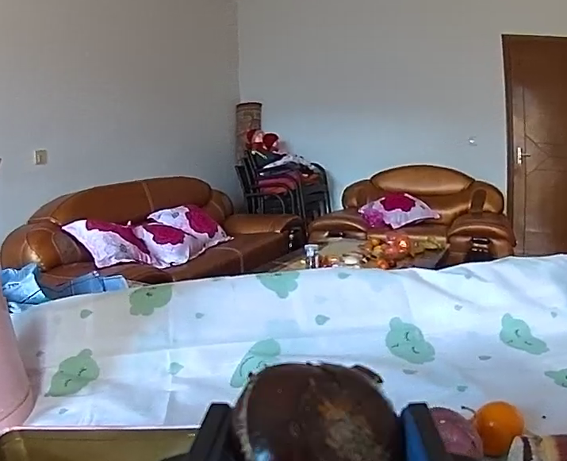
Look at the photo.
**Give the 3D distance separating the spot at x=367, y=67 and the spot at x=67, y=274. (Unit: feet) No need to be exact.**
11

**Identify whichever of the spot at x=367, y=67 and the spot at x=67, y=274 lies farther from the camera.**
spot at x=367, y=67

**The spot at x=301, y=102 vs the spot at x=139, y=393: is the first one nearer the camera? Return a boolean.**
False

**When you look at this photo, can you tell me which of the two, the spot at x=274, y=208 or the spot at x=124, y=137, is positioned farther away from the camera that took it?**
spot at x=274, y=208

**Need depth of the spot at x=516, y=92 from the camera. (Unit: feet) No need to be exact.**
13

